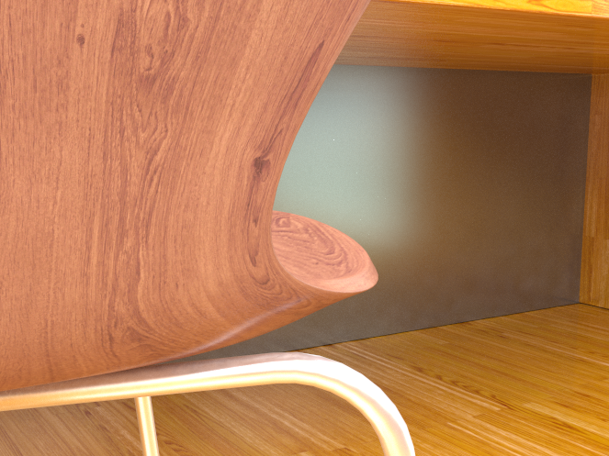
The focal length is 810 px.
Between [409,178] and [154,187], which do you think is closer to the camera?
[154,187]

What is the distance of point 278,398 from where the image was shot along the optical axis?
133cm

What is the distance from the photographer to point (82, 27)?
22 cm

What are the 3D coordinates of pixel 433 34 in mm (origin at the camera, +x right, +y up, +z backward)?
(160, 243, -1037)

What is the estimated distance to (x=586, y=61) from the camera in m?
1.57

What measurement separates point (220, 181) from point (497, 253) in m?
1.69

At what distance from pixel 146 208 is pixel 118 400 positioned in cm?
112

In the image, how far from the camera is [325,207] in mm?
1612

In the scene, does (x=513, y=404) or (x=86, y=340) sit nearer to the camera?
(x=86, y=340)

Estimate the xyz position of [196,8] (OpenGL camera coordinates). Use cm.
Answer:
(-3, 7, -24)

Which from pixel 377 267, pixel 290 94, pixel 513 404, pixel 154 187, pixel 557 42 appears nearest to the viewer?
pixel 154 187

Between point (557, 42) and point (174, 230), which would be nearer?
point (174, 230)

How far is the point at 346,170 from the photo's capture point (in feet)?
5.35

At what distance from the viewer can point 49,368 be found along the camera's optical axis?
0.26m

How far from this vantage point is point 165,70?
242 millimetres

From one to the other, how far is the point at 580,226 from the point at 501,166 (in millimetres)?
316

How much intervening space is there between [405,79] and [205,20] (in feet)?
4.85

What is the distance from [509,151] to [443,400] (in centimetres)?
74

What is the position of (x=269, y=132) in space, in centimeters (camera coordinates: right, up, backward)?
(-1, 3, -27)

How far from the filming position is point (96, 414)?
1244 millimetres

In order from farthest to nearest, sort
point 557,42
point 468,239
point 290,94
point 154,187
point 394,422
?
point 468,239 > point 557,42 > point 394,422 > point 290,94 > point 154,187

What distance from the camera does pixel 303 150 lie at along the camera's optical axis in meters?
1.57

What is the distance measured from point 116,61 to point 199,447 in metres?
0.97
